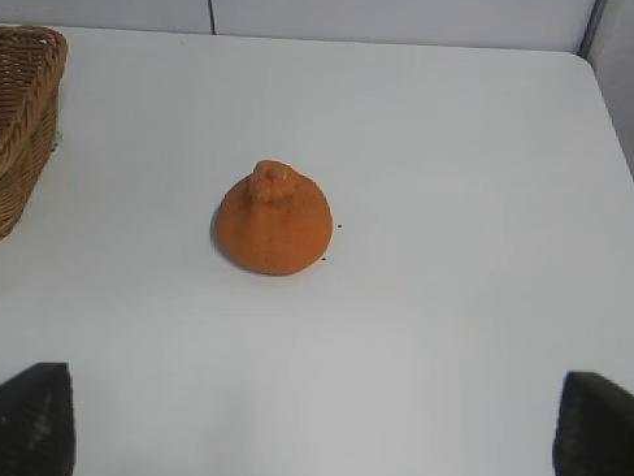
Depth to the spot at pixel (161, 174), please. -> Roughly 21.4 in.
Find the depth of the spot at pixel (291, 189). -> Roughly 17.7 in.
I want to know how far the spot at pixel (252, 165) is from the camera. -> Roughly 21.9 in.
What depth does the camera see the spot at pixel (557, 204) at? -> Roughly 20.9 in.
quick q: the spot at pixel (370, 441) under 20 in from the cam? Write 1 for yes and 0 for no. -> 1
what depth is the spot at pixel (134, 87) at -> Roughly 24.9 in.
